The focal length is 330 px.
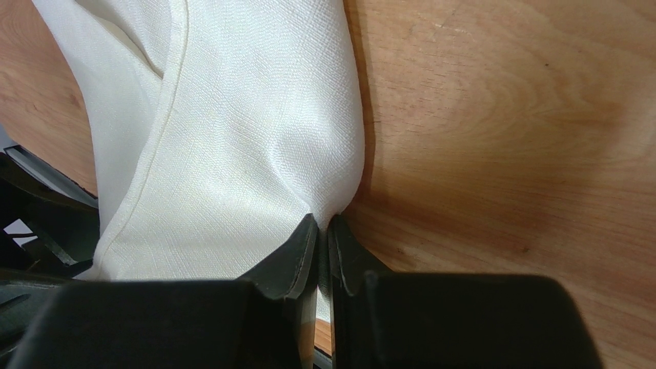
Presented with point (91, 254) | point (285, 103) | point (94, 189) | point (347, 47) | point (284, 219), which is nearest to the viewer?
point (347, 47)

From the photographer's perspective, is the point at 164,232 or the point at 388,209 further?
the point at 164,232

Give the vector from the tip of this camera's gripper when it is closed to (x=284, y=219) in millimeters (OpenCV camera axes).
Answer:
(-18, 0, 6)

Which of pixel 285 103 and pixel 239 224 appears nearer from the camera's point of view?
pixel 285 103

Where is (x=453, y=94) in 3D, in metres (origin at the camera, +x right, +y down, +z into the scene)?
(0.039, -0.027, 0.100)

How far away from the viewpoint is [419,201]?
122 millimetres

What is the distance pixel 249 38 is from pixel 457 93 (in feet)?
0.280

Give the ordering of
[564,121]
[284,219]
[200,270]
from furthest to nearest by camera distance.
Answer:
1. [200,270]
2. [284,219]
3. [564,121]

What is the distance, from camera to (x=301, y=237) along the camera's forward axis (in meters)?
0.111

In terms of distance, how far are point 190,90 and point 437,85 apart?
0.124 metres

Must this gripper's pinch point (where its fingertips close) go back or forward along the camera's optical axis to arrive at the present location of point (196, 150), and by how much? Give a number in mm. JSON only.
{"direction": "forward", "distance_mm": 29}

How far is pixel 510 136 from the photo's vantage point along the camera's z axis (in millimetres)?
95

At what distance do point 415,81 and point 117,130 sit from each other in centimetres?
21.8

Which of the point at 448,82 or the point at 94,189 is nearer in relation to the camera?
the point at 448,82

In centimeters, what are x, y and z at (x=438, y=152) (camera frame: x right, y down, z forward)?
(3.8, -1.0, 11.0)

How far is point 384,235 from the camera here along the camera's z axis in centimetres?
13.9

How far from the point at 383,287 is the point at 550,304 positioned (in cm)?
1.6

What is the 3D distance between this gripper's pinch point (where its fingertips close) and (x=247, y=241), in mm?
48

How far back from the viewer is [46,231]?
0.826 ft

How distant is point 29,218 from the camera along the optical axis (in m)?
0.246

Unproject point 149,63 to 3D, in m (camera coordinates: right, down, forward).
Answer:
(-0.099, -0.068, 0.185)

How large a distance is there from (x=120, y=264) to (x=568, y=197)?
248 mm

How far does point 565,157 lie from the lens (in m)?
0.089

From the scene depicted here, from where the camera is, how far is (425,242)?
12.8cm

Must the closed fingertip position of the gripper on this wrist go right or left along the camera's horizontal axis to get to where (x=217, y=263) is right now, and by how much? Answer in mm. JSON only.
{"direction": "left", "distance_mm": 60}

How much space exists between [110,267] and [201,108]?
138 millimetres

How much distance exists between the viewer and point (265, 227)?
0.538ft
